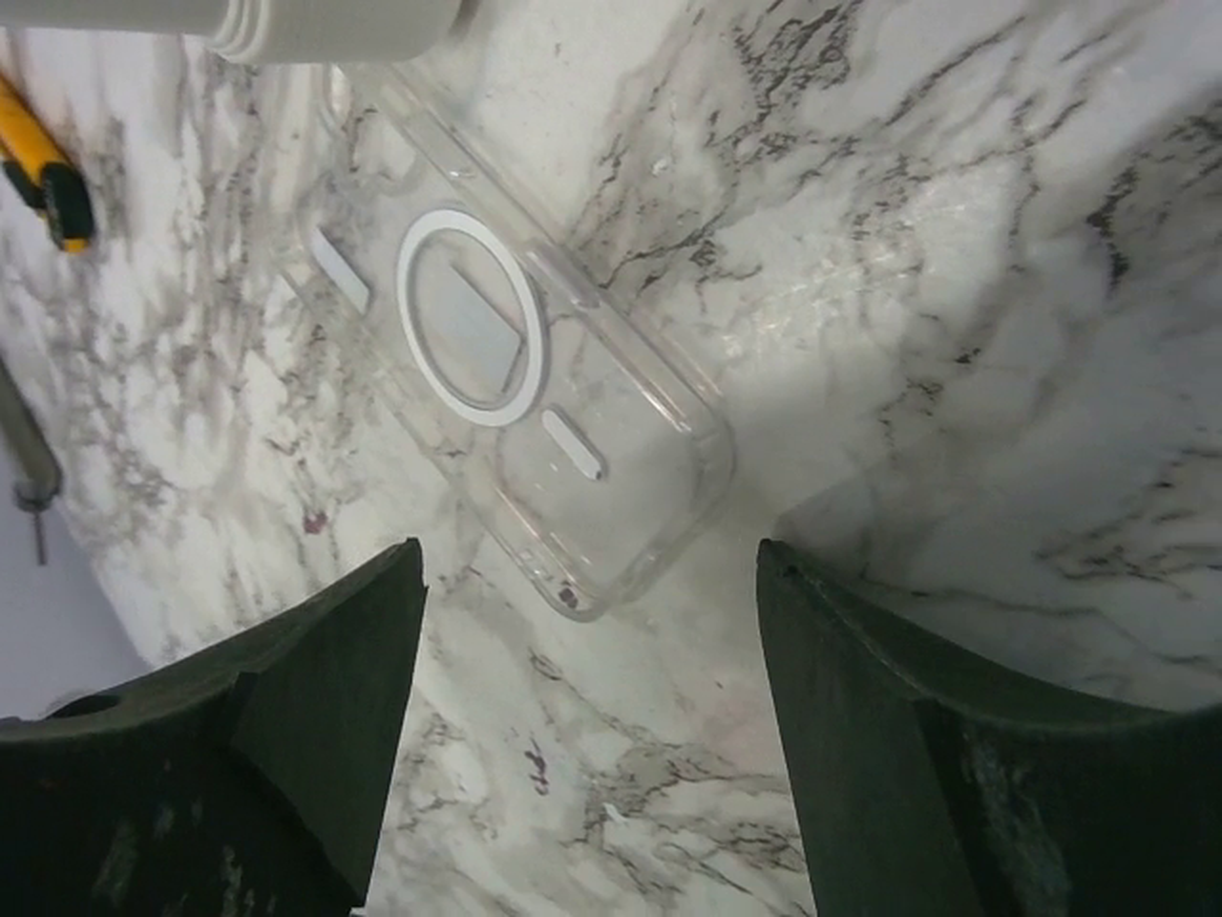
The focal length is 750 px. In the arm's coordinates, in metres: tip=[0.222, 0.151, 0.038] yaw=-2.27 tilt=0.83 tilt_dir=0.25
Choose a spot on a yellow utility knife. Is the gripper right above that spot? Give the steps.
Yellow utility knife: pixel (48, 182)
Spot straight below the gripper: (668, 514)
Error right in the image: about -0.328 m
Error up in the image: about 0.062 m
Image right, in the arm's axes = (cos(yaw), sin(yaw)) = (cos(-2.27), sin(-2.27)) = (-0.644, -0.765)
Image up, in the arm's axes = (-sin(yaw), cos(yaw)) = (0.765, -0.644)
Move = error right * image right + error up * image up = -0.328 * (-0.644, -0.765) + 0.062 * (0.765, -0.644) = (0.259, 0.211) m
Goal = tip + move = (0.222, 0.151) + (0.259, 0.211) = (0.481, 0.362) m
Length of the move = sqrt(0.259^2 + 0.211^2) = 0.334 m
Lined up (within 0.02 m)? 0.334 >= 0.02, so no
